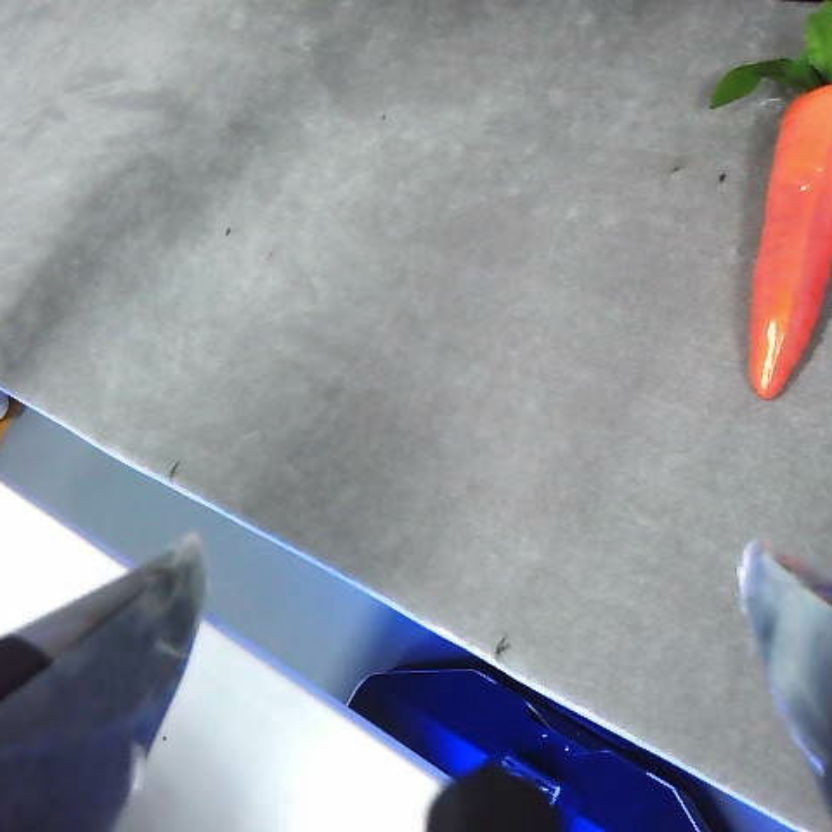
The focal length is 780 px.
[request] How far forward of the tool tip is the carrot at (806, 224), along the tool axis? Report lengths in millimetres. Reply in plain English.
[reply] The carrot at (806, 224) lies ahead of the gripper tips, along the gripper axis, by 222 millimetres.
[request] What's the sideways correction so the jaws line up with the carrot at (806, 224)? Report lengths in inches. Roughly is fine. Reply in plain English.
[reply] The left/right gap between the gripper fingers and the carrot at (806, 224) measures 5 inches to the right.
